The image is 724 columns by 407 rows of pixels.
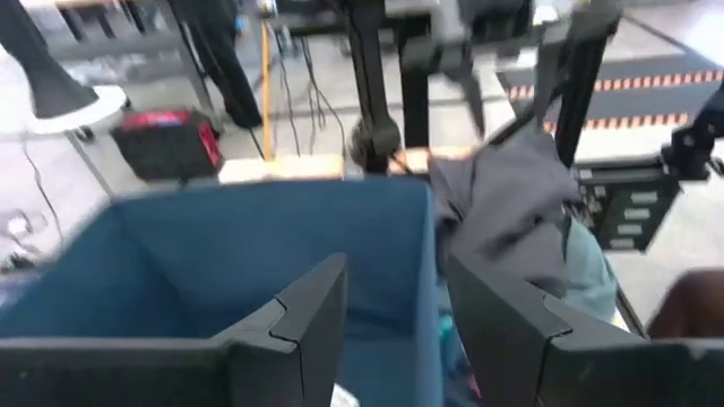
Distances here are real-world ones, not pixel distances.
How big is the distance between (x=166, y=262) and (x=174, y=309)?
0.253 feet

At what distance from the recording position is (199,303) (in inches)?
20.50

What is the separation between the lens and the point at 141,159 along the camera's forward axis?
86.52 inches

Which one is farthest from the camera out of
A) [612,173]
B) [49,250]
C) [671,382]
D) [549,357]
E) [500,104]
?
[500,104]

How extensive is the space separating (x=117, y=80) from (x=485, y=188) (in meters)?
3.076

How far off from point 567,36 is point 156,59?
300.3 centimetres

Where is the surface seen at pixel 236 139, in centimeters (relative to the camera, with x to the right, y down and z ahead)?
(-91.5, -48.6, 261.6)

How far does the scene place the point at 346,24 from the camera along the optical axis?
57.0 cm

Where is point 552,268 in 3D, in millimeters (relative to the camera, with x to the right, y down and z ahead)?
(230, 75, 447)

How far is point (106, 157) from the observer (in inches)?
103.33

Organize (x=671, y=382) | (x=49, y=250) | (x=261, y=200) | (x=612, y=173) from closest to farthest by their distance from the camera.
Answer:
(x=671, y=382) < (x=261, y=200) < (x=612, y=173) < (x=49, y=250)

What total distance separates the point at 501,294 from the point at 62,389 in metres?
0.071

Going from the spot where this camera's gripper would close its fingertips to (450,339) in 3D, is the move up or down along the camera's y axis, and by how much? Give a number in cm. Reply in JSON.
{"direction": "down", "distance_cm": 14.8}

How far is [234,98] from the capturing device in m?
2.569

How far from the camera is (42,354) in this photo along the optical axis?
0.035 meters

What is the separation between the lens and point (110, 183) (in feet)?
7.745

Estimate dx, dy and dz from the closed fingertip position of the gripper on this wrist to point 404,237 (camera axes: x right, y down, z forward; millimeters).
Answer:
(37, 17, 329)

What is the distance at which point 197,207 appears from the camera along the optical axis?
0.448 m

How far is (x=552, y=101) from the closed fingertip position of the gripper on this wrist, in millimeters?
313

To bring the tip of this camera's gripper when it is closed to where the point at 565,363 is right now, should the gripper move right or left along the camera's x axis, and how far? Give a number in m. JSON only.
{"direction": "right", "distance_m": 0.020}

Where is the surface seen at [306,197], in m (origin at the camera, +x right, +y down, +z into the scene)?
(-0.070, -0.012, 0.437)

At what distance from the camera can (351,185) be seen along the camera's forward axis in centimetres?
41.7

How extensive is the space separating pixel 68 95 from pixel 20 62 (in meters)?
0.176

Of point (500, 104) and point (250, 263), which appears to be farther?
point (500, 104)

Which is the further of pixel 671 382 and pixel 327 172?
pixel 327 172

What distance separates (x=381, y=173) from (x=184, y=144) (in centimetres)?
179.1
